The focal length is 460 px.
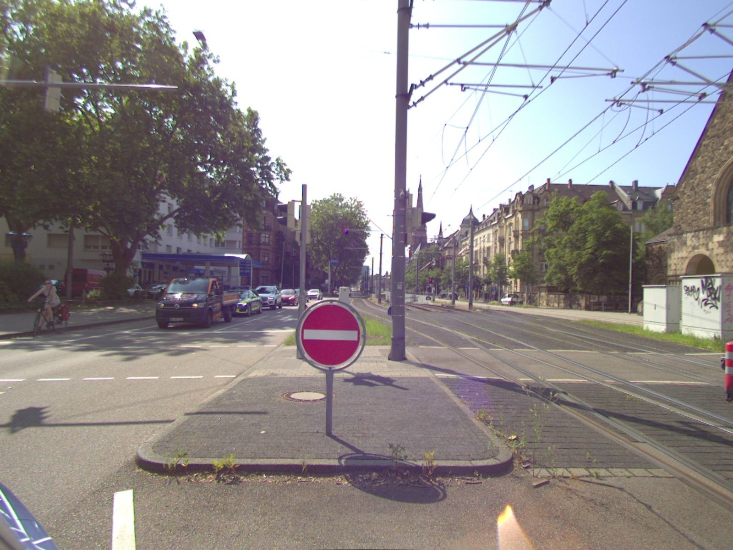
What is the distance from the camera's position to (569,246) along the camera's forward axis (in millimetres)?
49871

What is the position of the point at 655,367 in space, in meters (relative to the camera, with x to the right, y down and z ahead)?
(5.96, 1.85, 9.43)

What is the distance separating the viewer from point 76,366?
8.65m

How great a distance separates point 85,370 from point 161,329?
941 cm

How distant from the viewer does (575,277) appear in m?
47.6

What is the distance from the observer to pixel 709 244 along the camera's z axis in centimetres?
3442

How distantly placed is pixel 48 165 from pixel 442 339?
95.0ft

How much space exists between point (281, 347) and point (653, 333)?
13820mm

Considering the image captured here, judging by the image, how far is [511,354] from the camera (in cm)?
1070

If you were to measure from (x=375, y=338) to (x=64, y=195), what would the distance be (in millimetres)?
24378

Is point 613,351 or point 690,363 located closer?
point 690,363

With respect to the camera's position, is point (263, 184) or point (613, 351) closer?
point (613, 351)

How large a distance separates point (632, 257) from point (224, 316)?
45152 mm

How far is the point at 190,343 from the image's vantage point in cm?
1258

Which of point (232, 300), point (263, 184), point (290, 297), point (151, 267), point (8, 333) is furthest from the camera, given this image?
point (151, 267)

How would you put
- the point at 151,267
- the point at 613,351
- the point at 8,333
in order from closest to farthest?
1. the point at 613,351
2. the point at 8,333
3. the point at 151,267

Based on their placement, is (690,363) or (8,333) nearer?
(690,363)

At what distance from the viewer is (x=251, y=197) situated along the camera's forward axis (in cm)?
3654

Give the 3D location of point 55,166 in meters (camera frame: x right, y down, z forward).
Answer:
(-18.05, -6.12, 26.49)

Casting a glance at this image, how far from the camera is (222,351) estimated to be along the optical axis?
1079cm

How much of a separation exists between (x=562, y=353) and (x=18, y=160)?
96.1 feet

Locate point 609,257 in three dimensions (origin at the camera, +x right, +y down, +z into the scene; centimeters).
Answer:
(2398, -164, 4497)

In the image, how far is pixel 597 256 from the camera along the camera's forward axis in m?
47.6
